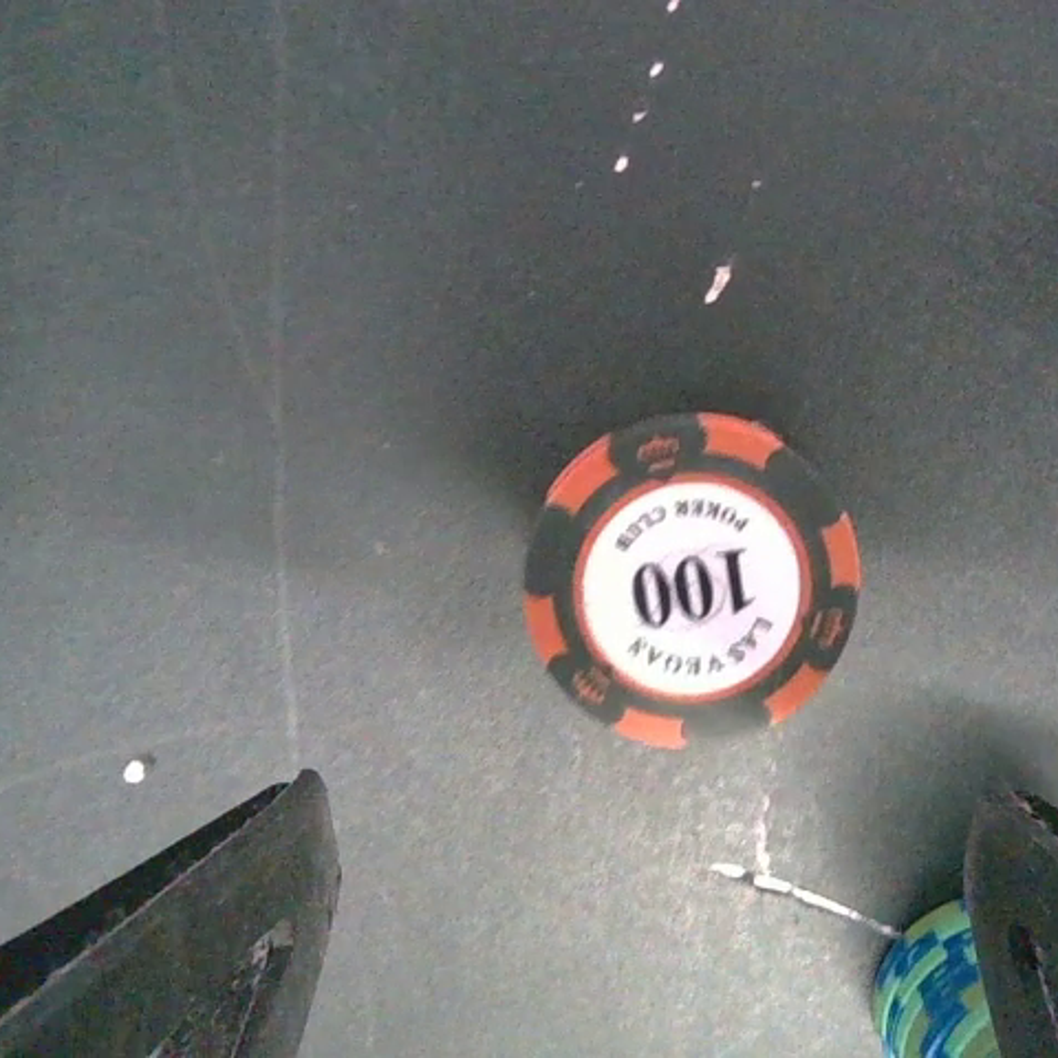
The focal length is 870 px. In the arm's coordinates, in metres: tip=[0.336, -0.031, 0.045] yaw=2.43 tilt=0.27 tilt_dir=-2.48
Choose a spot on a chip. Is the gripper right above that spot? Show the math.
Chip: at (693, 571)
Going straight down, the gripper lands at: (642, 704)
Offset right in the picture ≈ 0.005 m
Offset up in the picture ≈ 0.028 m
Picture right, in the arm's axes = (cos(yaw), sin(yaw)) = (cos(2.43), sin(2.43)) = (-0.757, 0.653)
Picture up, in the arm's axes = (-sin(yaw), cos(yaw)) = (-0.653, -0.757)
Move = offset right × picture right + offset up × picture up = 0.005 × (-0.757, 0.653) + 0.028 × (-0.653, -0.757) = (-0.022, -0.018) m
New position = tip + move = (0.336, -0.031) + (-0.022, -0.018) = (0.314, -0.049) m
Length of the move = √((-0.022)² + (-0.018)²) = 0.028 m
Lined up (within 0.02 m)? 0.028 ≥ 0.02, so no
